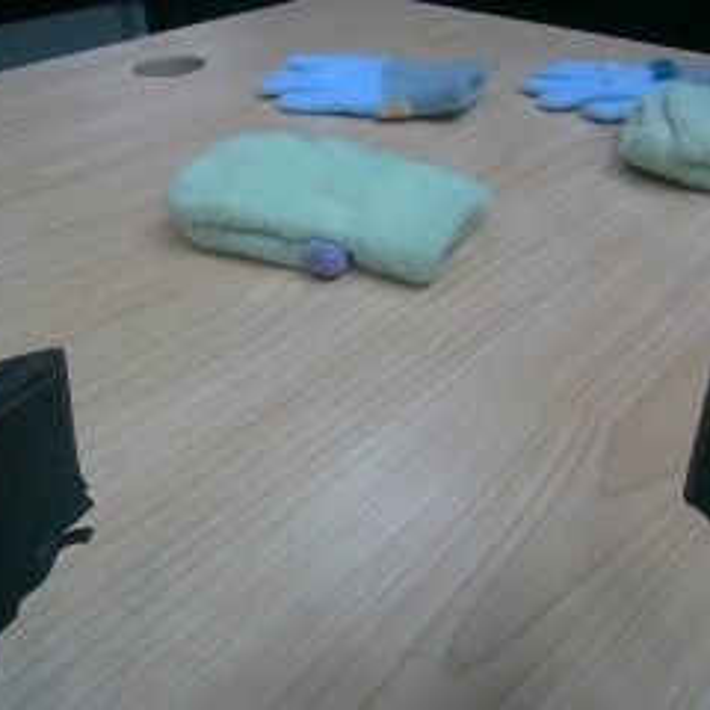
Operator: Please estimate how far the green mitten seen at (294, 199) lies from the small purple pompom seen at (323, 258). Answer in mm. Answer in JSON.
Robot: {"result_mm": 28}
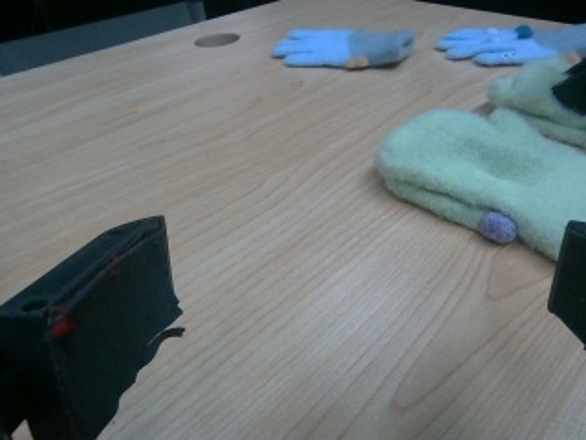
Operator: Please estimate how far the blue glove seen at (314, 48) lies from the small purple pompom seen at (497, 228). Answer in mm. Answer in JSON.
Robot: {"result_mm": 269}
